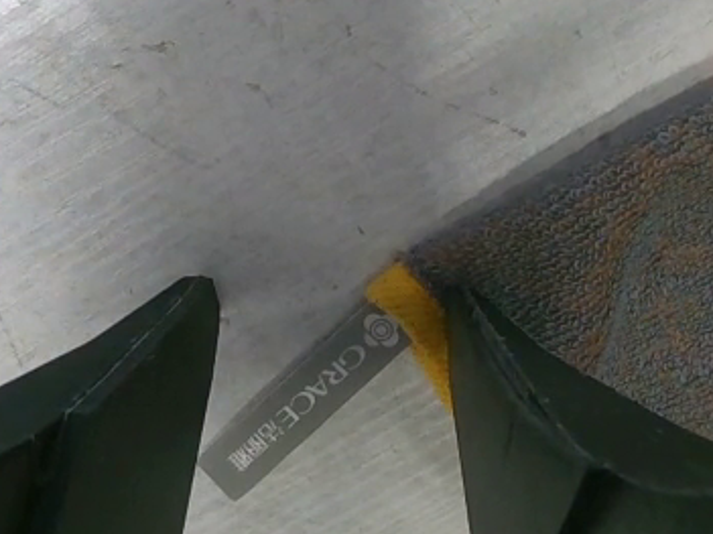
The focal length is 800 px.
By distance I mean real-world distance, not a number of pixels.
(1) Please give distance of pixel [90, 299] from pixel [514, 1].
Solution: It's about 9.4 cm.
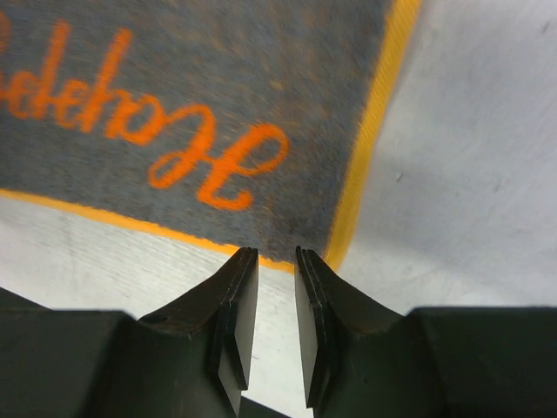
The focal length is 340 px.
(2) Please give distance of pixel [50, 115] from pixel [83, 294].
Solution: It's about 14.0 cm.
